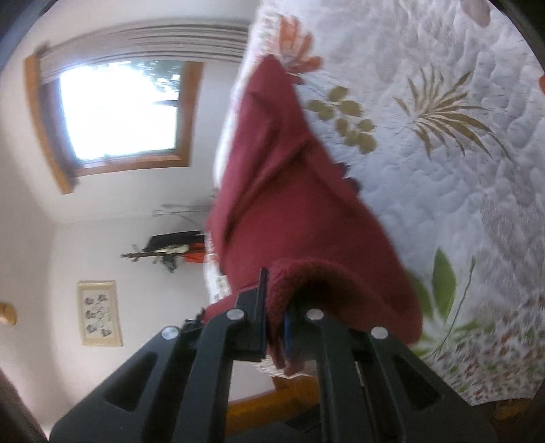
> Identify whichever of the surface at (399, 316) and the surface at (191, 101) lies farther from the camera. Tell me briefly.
The surface at (191, 101), by depth.
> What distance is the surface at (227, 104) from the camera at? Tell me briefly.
Roughly 1.74 metres from the viewpoint.
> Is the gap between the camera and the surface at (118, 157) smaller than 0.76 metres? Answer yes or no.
no
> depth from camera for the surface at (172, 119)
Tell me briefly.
Estimated at 1.82 metres.
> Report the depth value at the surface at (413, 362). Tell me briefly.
Around 0.05 metres.
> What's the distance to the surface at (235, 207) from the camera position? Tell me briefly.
I'd estimate 0.28 metres.
